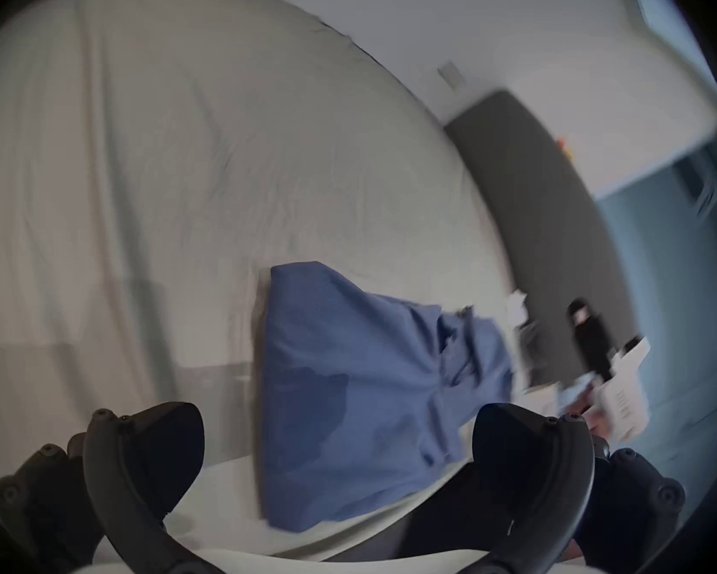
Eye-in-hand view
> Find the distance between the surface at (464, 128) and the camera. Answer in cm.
about 116.9 centimetres
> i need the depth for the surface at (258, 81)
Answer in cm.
about 19.9 centimetres
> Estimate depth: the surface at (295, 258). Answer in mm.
about 171 millimetres
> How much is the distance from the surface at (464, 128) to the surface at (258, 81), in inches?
about 55.5 inches
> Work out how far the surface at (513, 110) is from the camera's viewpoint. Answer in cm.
about 94.0 centimetres
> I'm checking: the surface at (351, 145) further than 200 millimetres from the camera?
yes
